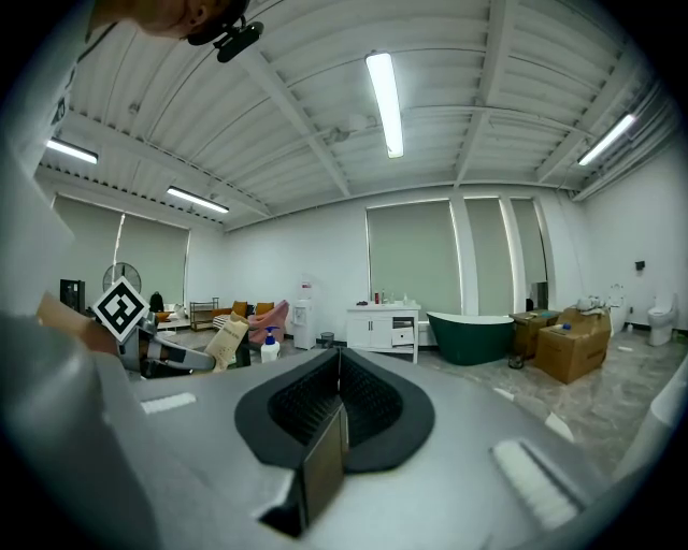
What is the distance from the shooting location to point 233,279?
3791 millimetres

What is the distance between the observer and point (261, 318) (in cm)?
220.8

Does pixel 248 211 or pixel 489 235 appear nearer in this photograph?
pixel 489 235

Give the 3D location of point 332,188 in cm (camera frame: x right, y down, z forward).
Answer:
(-16.6, -153.4, 281.7)

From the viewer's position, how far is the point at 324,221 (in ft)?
10.218

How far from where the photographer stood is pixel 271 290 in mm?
3330

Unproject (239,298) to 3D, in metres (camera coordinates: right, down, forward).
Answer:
(-2.559, 0.673, 3.648)

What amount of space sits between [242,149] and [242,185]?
34.47 inches

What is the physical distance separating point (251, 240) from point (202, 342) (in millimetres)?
2534

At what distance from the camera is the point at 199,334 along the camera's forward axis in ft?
8.769

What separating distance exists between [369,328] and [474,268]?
6.169 feet

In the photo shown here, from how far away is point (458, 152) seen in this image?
1703mm

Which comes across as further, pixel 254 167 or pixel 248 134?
pixel 254 167

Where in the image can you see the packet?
[226, 341]

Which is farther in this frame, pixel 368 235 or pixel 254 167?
pixel 368 235

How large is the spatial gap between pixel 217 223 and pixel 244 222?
1014 millimetres

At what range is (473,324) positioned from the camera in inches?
59.23

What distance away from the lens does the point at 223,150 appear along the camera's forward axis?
1.577 meters
